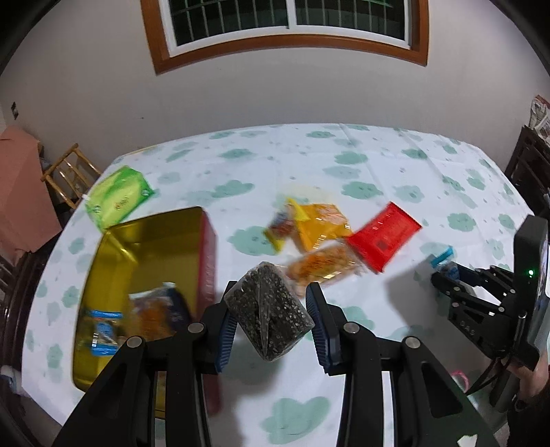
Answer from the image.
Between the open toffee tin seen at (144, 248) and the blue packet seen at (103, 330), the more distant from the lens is the open toffee tin.
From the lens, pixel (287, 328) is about 77 mm away.
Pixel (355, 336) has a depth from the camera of 68 mm.
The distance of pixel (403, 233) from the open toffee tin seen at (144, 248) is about 367 mm.
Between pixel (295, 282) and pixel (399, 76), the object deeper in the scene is pixel (399, 76).
